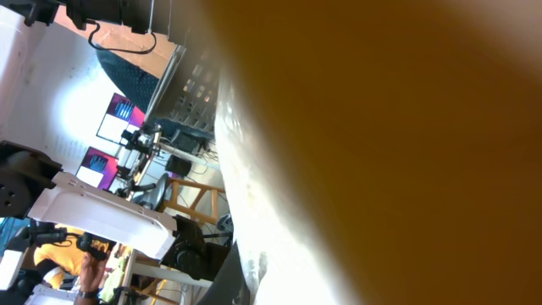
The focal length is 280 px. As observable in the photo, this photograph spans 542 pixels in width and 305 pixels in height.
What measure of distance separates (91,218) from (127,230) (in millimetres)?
55

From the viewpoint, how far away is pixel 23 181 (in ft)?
1.20

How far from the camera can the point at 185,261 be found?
0.47 m

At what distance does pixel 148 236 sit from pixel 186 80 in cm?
29.2

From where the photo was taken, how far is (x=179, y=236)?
47.0 cm

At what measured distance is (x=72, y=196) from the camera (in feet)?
1.28

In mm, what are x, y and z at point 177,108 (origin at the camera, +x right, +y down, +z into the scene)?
(-186, -88, 559)

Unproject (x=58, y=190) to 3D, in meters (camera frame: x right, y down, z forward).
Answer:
(-0.294, 0.055, 0.382)

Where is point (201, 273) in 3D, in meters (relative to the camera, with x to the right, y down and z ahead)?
(-0.118, 0.215, 0.482)

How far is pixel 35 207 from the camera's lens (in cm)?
37.3

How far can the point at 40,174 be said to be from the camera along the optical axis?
38.1cm

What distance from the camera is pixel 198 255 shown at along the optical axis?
479 millimetres

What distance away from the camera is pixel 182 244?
0.47m

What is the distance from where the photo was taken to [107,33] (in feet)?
2.51
